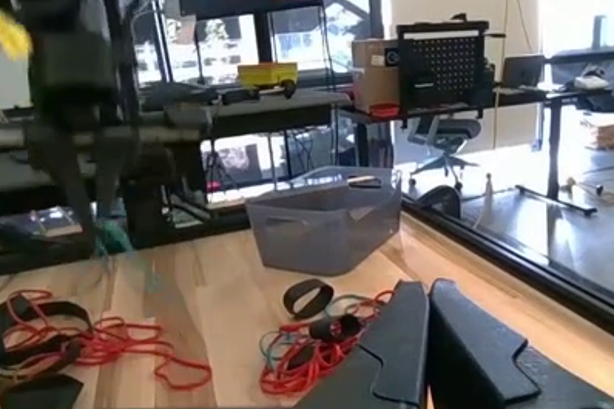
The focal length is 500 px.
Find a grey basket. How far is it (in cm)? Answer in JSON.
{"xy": [323, 223], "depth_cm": 54.9}
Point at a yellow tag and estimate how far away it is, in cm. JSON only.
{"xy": [5, 31], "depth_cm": 33.6}
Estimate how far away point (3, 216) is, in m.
0.91
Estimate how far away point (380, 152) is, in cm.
326.9
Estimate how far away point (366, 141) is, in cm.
277.9
